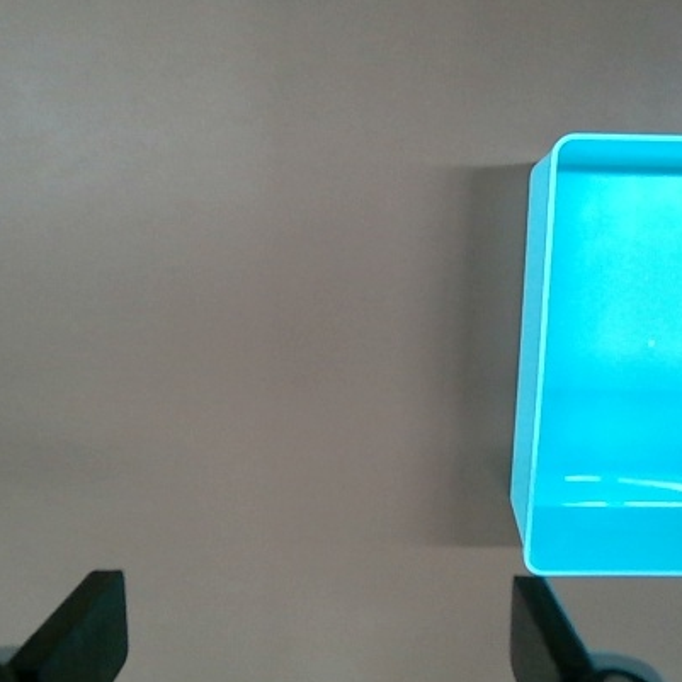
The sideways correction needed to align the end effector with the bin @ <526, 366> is 140 mm to the right.
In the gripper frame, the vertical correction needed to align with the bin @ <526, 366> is 4 mm up.
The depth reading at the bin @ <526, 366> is 525 mm.
